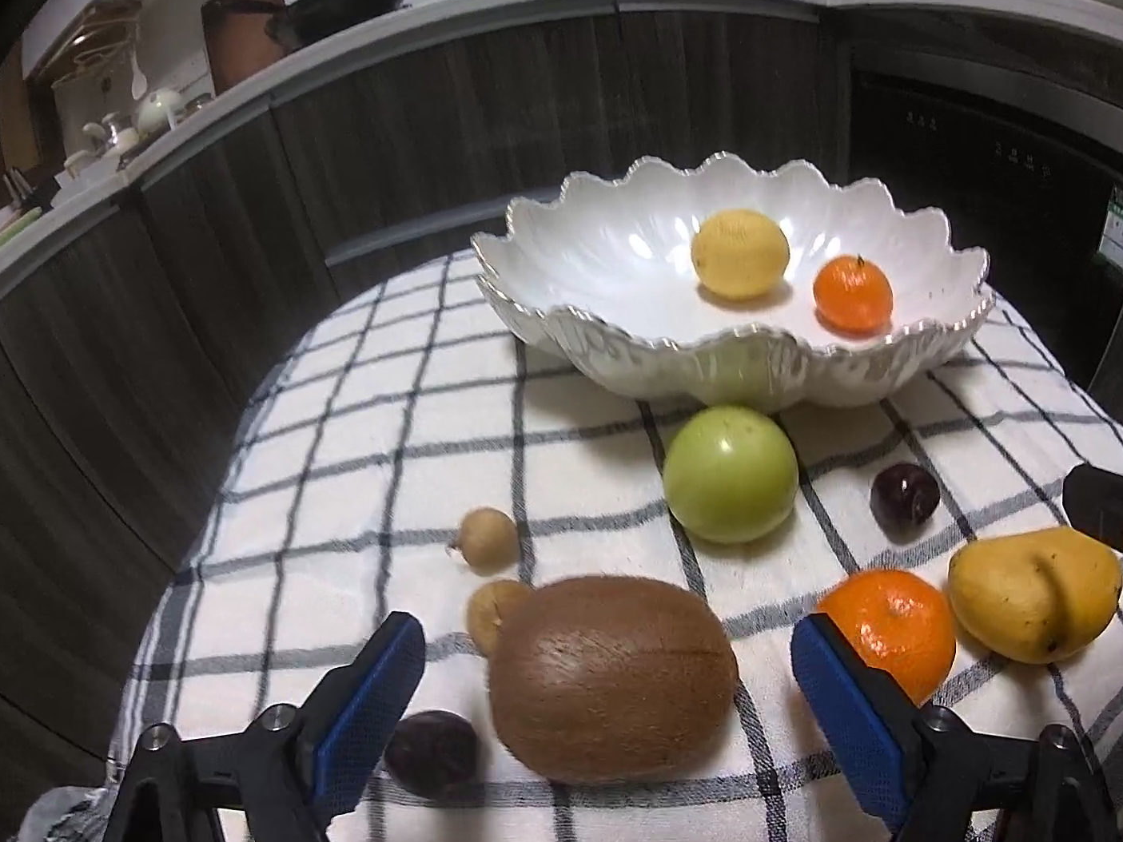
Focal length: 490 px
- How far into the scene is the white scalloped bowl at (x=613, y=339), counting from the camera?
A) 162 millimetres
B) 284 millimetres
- A
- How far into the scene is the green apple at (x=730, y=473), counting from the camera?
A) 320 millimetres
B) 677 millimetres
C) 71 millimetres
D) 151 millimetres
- D
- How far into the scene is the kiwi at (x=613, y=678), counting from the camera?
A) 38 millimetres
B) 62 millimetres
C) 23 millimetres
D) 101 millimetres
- D
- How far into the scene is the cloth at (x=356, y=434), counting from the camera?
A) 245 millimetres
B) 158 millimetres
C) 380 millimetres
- A
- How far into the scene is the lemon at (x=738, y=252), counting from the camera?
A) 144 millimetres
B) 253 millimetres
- B
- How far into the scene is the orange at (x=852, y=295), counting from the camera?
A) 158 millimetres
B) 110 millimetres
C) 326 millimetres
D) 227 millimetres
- D
